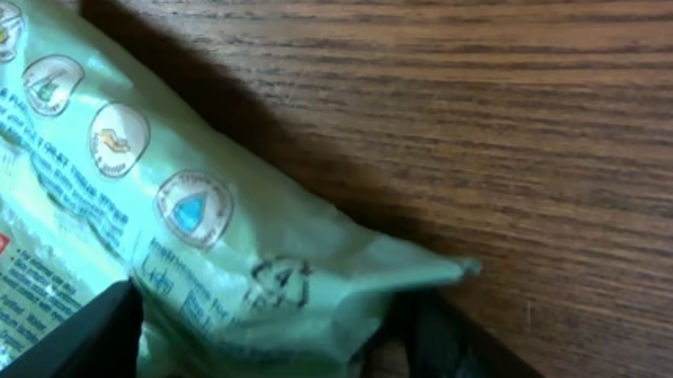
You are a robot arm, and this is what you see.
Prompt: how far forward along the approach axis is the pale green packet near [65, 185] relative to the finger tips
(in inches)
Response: 0.3 in

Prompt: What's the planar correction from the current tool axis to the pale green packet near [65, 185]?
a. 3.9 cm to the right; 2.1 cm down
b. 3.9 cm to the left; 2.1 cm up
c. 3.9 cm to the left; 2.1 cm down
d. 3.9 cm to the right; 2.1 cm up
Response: b. 3.9 cm to the left; 2.1 cm up

